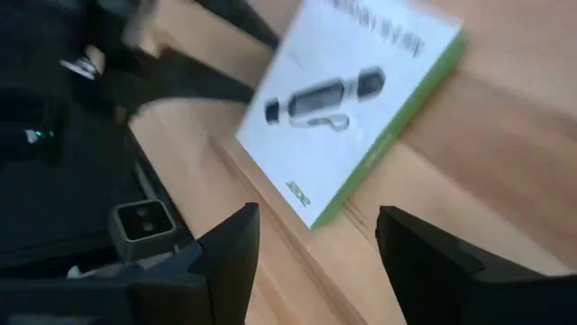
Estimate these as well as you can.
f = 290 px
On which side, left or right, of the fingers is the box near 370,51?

right

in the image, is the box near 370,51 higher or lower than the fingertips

higher

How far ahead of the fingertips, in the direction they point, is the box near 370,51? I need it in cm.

5.7

